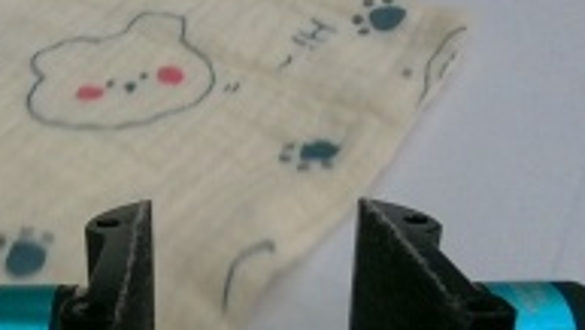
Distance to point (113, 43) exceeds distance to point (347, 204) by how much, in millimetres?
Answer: 33 mm.
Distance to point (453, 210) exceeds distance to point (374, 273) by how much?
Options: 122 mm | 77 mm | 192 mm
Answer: 77 mm
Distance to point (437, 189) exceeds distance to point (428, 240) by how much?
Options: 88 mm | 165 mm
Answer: 88 mm
